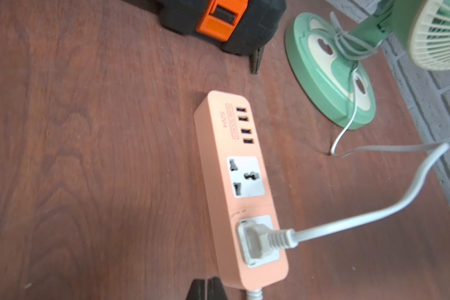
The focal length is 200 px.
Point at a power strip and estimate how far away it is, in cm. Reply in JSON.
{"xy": [239, 198], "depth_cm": 16.0}
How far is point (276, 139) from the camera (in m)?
0.25
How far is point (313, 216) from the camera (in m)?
0.23
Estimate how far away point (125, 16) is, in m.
0.20
